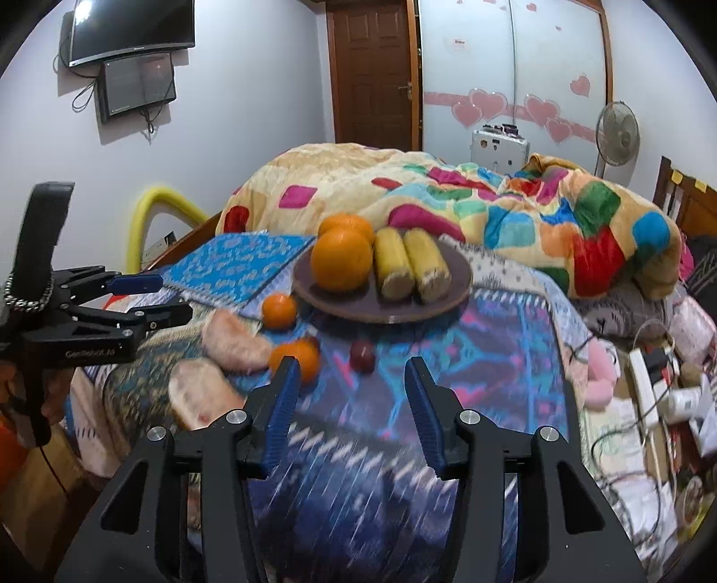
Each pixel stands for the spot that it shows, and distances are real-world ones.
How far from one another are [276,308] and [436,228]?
0.354 m

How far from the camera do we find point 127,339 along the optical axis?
0.119 m

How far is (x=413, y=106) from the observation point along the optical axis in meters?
1.616

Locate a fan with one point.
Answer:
(620, 133)

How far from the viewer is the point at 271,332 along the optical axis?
0.250 metres

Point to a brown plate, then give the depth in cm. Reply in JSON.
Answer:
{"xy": [461, 278], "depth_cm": 27.1}

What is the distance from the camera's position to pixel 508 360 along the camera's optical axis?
0.203 metres

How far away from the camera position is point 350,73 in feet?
6.693

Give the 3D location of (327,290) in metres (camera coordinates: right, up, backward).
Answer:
(-0.023, 0.007, -0.280)

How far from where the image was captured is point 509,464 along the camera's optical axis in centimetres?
5.9

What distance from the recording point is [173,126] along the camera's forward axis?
39.26 inches

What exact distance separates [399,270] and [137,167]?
133.9 cm

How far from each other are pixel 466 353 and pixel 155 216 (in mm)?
1431

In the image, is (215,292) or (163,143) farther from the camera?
(163,143)

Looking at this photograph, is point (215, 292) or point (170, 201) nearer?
point (215, 292)

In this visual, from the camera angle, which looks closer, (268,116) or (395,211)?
(395,211)

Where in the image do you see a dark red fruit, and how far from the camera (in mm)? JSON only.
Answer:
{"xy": [361, 355], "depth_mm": 203}

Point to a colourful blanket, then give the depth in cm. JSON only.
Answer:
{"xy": [447, 197], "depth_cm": 64.1}

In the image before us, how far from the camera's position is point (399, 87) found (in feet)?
6.524

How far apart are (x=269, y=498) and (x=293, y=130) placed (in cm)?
246.7

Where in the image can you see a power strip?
(643, 380)

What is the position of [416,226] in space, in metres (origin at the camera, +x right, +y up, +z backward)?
(0.121, 0.129, -0.485)
